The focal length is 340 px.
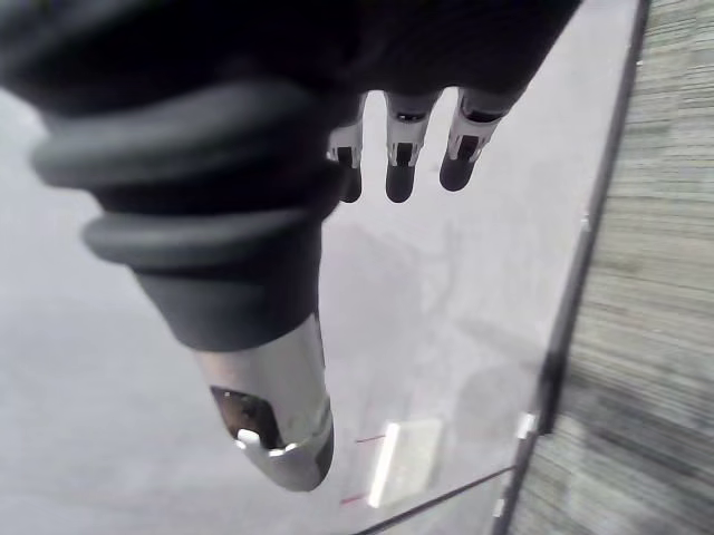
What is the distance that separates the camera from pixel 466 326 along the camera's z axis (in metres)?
0.38

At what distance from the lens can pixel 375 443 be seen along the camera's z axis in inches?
11.92

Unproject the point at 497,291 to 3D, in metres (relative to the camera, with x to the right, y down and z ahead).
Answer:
(0.183, 0.013, 0.411)

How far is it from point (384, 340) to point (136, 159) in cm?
26.3

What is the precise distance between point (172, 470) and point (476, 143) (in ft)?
0.73

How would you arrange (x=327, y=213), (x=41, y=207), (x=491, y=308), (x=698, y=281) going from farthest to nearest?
(x=698, y=281)
(x=491, y=308)
(x=41, y=207)
(x=327, y=213)

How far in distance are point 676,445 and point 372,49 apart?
71.1 centimetres

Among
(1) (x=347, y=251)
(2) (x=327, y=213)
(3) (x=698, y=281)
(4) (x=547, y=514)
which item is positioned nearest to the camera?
(2) (x=327, y=213)

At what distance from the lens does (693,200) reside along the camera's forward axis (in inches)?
20.90

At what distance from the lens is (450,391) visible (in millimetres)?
375

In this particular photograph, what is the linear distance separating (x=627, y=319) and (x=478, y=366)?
0.35m

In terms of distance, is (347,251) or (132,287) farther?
(347,251)

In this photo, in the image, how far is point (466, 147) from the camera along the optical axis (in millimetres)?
124

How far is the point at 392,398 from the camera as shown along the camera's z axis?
1.011ft

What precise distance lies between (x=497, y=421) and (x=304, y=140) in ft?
1.71

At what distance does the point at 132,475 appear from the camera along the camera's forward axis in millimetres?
173

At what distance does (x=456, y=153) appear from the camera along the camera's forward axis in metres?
0.13

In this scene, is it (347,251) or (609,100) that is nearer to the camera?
(347,251)

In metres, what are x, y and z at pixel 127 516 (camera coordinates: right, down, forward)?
(-0.115, 0.123, 0.174)

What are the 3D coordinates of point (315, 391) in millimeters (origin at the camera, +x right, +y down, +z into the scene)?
(-7, 25, 75)

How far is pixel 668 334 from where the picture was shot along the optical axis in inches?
20.50

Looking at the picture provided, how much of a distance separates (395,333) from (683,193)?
0.60m

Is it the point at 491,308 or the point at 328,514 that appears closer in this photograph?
the point at 328,514
